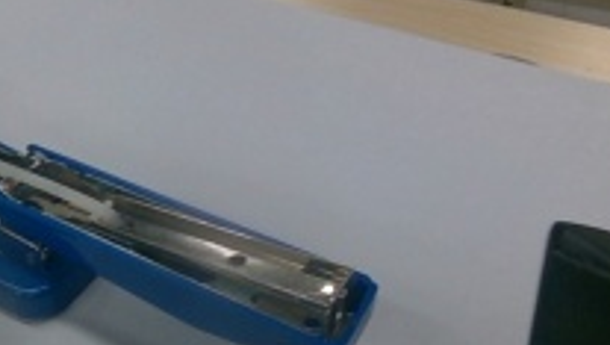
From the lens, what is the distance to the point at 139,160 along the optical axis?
237 mm

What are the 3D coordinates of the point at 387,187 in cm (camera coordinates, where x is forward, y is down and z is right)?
(23.6, 0.6, 2.8)

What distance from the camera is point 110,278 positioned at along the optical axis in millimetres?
164

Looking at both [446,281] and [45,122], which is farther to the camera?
[45,122]

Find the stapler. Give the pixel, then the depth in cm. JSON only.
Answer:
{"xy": [72, 234], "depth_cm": 16.2}

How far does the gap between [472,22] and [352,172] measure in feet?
0.61

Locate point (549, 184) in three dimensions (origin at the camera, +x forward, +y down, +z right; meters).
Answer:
(0.244, 0.005, 0.084)

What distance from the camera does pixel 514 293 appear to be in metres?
0.20

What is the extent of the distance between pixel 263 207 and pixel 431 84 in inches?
4.25

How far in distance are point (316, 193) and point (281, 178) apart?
1.4 cm

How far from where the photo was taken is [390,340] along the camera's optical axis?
0.605 feet

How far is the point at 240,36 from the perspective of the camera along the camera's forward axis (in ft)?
1.03

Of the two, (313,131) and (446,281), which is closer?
(446,281)

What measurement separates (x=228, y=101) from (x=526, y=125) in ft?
0.39

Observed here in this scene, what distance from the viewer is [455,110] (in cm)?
27.6

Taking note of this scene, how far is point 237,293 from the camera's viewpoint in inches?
5.80

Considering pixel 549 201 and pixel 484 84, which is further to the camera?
pixel 484 84

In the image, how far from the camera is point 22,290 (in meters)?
0.17
